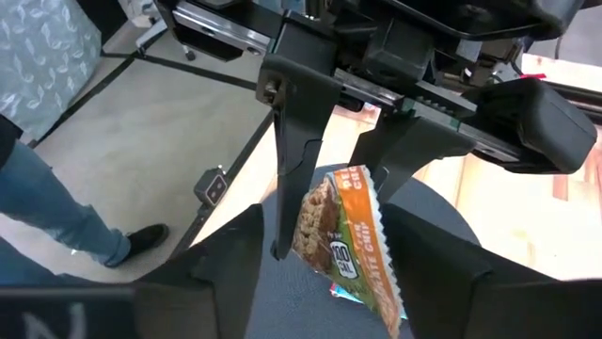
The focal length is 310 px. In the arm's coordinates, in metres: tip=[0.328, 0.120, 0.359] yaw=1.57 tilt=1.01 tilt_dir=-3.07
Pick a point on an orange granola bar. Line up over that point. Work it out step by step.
Orange granola bar: pixel (350, 234)
Where the gripper would land: (329, 219)
Error right in the image ~ 0.006 m
Error up in the image ~ -0.017 m
Image right, in the arm's axes = (cos(yaw), sin(yaw)) = (cos(1.57), sin(1.57)) = (0.001, 1.000)
Image up, in the arm's axes = (-sin(yaw), cos(yaw)) = (-1.000, 0.001)
Move = error right * image right + error up * image up = 0.006 * (0.001, 1.000) + (-0.017) * (-1.000, 0.001) = (0.017, 0.006) m
New position = tip + move = (0.328, 0.120) + (0.017, 0.006) = (0.345, 0.126) m
Distance to move = sqrt(0.017**2 + 0.006**2) = 0.018 m
Lined up before the move (within 0.02 m)? 0.018 < 0.02, so yes
